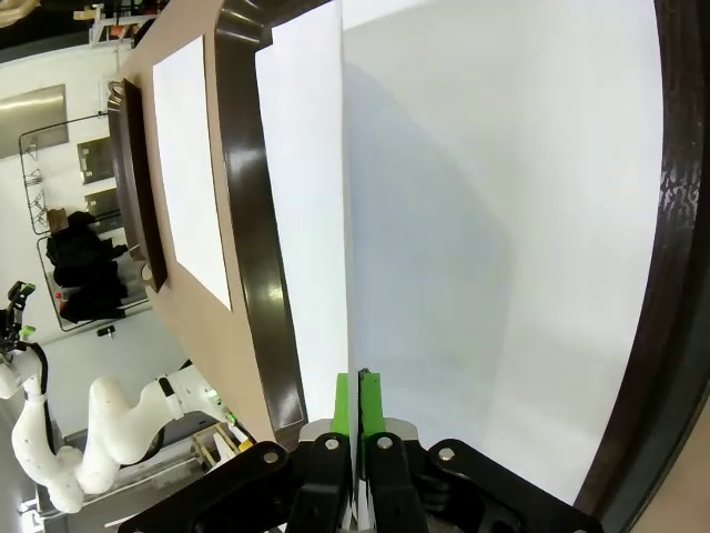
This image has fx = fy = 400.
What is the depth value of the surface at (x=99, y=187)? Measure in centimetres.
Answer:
353.2 centimetres
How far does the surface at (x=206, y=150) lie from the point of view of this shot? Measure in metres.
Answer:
0.366 metres
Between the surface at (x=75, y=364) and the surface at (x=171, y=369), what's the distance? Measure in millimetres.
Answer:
1242 millimetres
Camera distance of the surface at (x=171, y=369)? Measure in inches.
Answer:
179.8 inches
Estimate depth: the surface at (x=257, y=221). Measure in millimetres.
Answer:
281 millimetres
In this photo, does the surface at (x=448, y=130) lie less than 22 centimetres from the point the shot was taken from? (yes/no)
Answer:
yes
